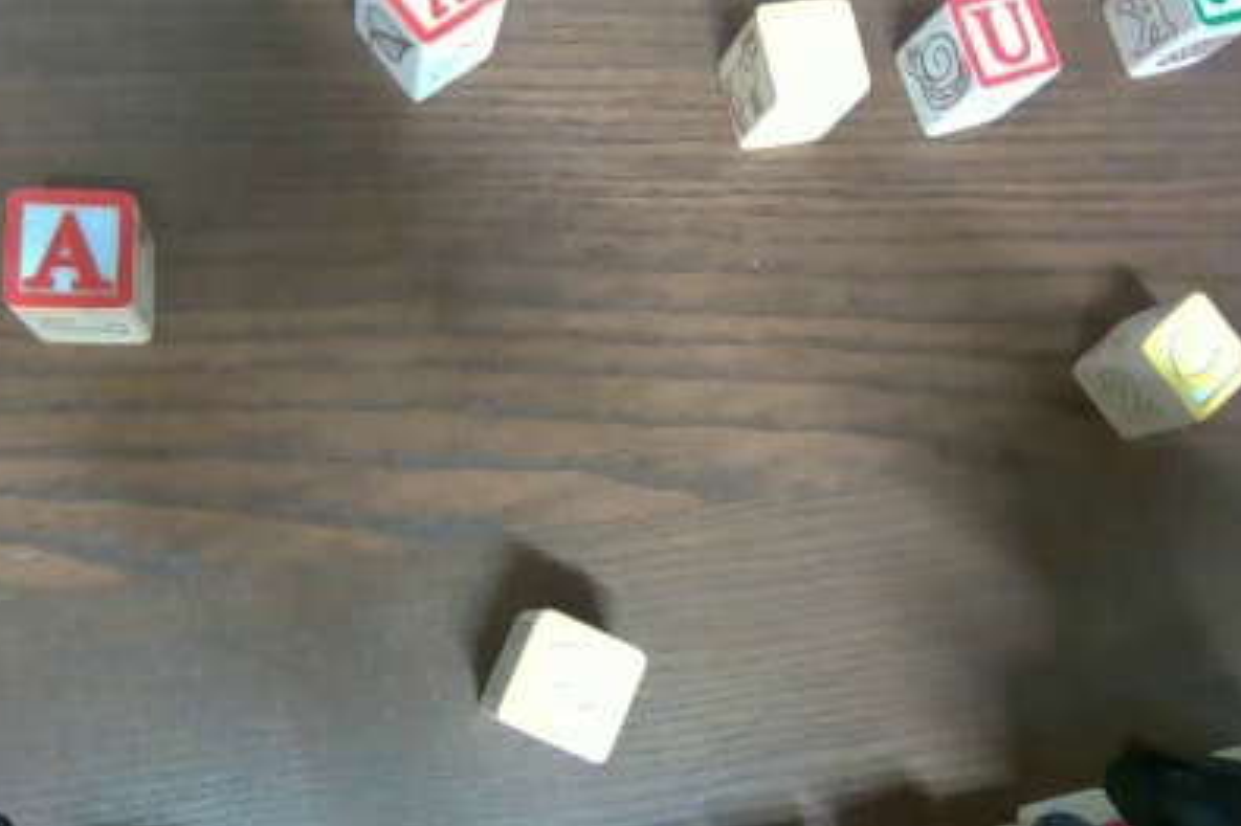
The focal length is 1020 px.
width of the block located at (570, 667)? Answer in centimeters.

3.5

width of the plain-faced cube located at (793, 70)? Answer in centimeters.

3.9

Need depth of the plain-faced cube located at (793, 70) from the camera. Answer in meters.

0.289

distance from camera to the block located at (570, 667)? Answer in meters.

0.257

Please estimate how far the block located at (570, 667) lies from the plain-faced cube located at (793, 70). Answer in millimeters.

180

